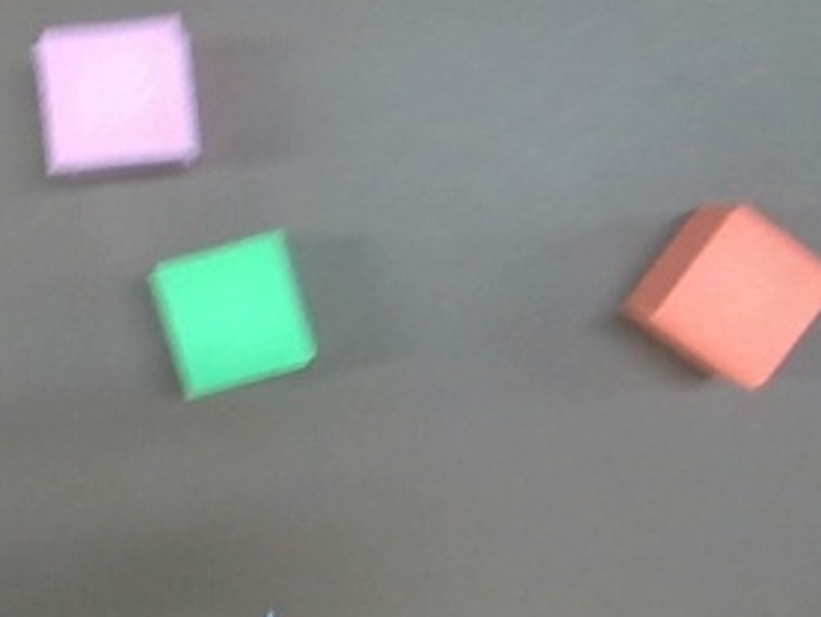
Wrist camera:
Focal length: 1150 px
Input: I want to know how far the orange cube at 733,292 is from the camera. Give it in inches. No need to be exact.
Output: 20 inches.
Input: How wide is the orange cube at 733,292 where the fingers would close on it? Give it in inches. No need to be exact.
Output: 3 inches.
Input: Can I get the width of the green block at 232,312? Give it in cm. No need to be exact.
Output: 7 centimetres.
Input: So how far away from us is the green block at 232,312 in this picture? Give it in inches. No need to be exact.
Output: 21 inches.
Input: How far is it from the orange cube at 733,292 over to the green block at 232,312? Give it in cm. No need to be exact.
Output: 23 centimetres.
